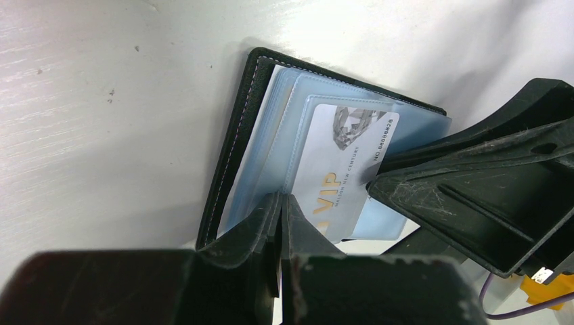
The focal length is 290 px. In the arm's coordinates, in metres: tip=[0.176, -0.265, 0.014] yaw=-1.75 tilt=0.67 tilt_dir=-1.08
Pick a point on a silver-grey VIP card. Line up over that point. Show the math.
Silver-grey VIP card: at (338, 178)
Spot straight below the gripper: (273, 190)
Error right in the image: about 0.034 m
Error up in the image: about 0.003 m
Image right, in the arm's axes = (cos(yaw), sin(yaw)) = (cos(-1.75), sin(-1.75)) = (-0.178, -0.984)
Image up, in the arm's axes = (-sin(yaw), cos(yaw)) = (0.984, -0.178)
Move = error right * image right + error up * image up = 0.034 * (-0.178, -0.984) + 0.003 * (0.984, -0.178) = (-0.003, -0.034) m
Goal = tip + move = (0.176, -0.265) + (-0.003, -0.034) = (0.173, -0.299) m
Length of the move = sqrt((-0.003)^2 + (-0.034)^2) = 0.034 m
Already lined up (within 0.02 m)? 0.034 >= 0.02, so no
